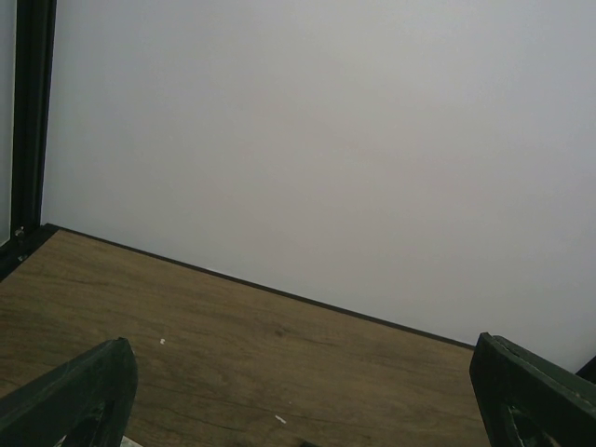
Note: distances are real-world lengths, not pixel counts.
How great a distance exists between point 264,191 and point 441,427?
0.449 metres

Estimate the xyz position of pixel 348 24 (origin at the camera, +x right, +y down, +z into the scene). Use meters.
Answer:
(0.063, -0.273, 0.489)

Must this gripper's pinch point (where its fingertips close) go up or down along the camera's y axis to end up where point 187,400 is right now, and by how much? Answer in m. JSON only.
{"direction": "down", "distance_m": 0.169}

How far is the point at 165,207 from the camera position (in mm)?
598

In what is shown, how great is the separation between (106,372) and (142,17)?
0.523 metres

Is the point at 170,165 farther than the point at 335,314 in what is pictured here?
No

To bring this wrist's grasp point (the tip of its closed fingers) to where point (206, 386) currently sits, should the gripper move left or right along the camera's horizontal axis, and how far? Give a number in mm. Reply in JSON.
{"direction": "left", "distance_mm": 119}

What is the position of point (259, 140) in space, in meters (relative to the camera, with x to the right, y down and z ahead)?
(-0.064, -0.132, 0.555)

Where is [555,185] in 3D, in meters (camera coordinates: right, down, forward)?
(0.435, -0.070, 0.618)

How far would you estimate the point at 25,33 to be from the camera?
0.456m

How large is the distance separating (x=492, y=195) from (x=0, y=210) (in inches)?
30.67

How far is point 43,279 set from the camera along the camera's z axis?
0.483m

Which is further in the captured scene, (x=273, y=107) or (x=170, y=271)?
(x=170, y=271)

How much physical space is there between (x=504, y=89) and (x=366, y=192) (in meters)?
0.254

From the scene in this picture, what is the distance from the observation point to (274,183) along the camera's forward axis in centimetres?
58.9

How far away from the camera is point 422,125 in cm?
55.8

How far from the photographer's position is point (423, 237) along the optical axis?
2.142 feet

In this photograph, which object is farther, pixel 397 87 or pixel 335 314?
pixel 335 314

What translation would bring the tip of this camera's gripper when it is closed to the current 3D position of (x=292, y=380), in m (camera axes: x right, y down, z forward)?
(-0.013, 0.179, 0.411)

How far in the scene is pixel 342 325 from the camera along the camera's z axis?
65.1cm

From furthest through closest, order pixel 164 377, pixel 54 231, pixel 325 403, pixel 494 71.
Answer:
1. pixel 54 231
2. pixel 494 71
3. pixel 325 403
4. pixel 164 377

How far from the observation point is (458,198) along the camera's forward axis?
0.620 meters

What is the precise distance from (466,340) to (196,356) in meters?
0.581

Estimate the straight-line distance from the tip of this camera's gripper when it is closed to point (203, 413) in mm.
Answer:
387

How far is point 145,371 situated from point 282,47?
45.3cm

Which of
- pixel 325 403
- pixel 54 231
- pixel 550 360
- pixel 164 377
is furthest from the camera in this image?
pixel 550 360

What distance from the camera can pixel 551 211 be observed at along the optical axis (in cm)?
64.3
